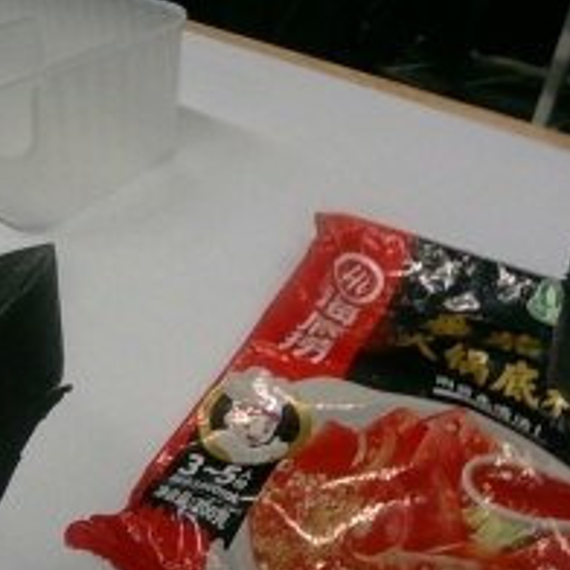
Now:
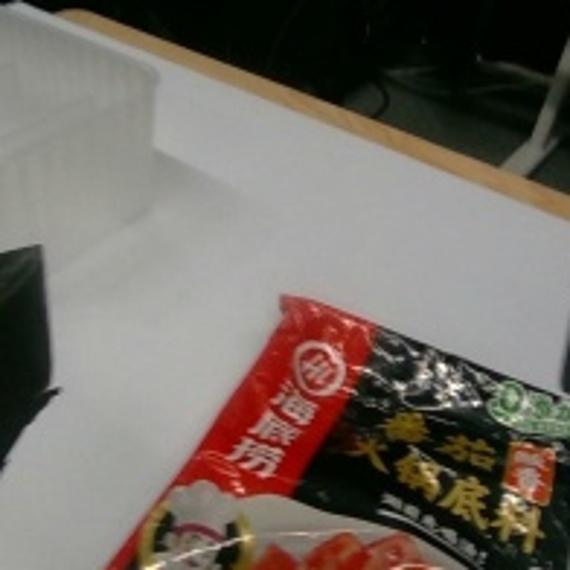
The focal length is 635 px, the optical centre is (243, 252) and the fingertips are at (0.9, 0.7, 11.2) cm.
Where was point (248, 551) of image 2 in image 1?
[307, 425]
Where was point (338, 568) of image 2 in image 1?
[399, 438]
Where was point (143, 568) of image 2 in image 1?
[204, 443]
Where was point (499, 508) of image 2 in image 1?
[549, 389]
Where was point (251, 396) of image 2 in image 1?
[296, 298]
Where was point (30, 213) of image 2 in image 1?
[66, 138]
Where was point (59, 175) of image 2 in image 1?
[93, 103]
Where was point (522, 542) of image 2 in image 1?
out of view
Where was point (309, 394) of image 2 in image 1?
[350, 299]
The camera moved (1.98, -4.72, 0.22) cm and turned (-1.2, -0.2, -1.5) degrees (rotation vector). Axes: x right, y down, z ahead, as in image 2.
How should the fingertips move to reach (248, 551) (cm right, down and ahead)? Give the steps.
Match in image 1: (307, 425)
Lens distortion: small
Without the rotation = (307, 425) rotated by (1.2, 0.2, 1.5) degrees = (305, 412)
Disparity in y = 412 - 551 = -139 px
Pixels from centre = 412 - 252 = 160 px
Depth = (focal length · move down - pixels from centre · move ahead) / disparity = (635 · (-4.72) - 160 · 0.22) / (-139) = (-2997.2 - 35.2) / (-139) = -3032.4 / (-139) = 21.8 cm
Right of the camera = (x - centre x) · depth / focal length = (248 - 243) · 21.8 / 635 = 0.2 cm
Down from the camera = (y - centre y) · depth / focal length = (551 - 252) · 21.8 / 635 = 10.3 cm
From the fingertips = (right, down, depth) - fingertips = (0.2, 10.3, 21.8) - (0.9, 0.7, 11.2) = (-0.7, 9.6, 10.6) cm
Would the fingertips close on that exact spot? no
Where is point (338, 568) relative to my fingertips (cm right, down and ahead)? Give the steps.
Match in image 1: (399, 438)
Lens distortion: small
Without the rotation = (399, 438) rotated by (1.2, 0.2, 1.5) degrees = (396, 428)
Disparity in y = 428 - 568 = -140 px
Pixels from centre = 428 - 252 = 176 px
Depth = (focal length · move down - pixels from centre · move ahead) / disparity = (635 · (-4.72) - 176 · 0.22) / (-140) = (-2997.2 - 38.72) / (-140) = -3035.92 / (-140) = 21.7 cm
Right of the camera = (x - centre x) · depth / focal length = (338 - 243) · 21.7 / 635 = 3.2 cm
Down from the camera = (y - centre y) · depth / focal length = (568 - 252) · 21.7 / 635 = 10.8 cm
From the fingertips = (right, down, depth) - fingertips = (3.2, 10.8, 21.7) - (0.9, 0.7, 11.2) = (2.3, 10.1, 10.5) cm
Would the fingertips close on that exact spot? no
